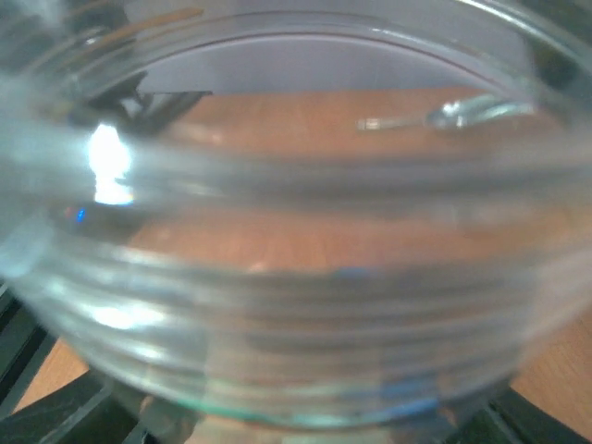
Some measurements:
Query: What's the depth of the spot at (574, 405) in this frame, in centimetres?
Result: I'd say 16.3 centimetres.
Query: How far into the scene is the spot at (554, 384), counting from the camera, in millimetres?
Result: Depth: 171 millimetres.
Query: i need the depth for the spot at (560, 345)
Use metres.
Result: Depth: 0.187 metres.
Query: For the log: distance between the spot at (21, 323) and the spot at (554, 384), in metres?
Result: The distance is about 0.290 metres.
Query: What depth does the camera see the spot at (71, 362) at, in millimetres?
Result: I'd estimate 191 millimetres.
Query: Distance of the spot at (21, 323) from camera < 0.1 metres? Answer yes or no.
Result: no
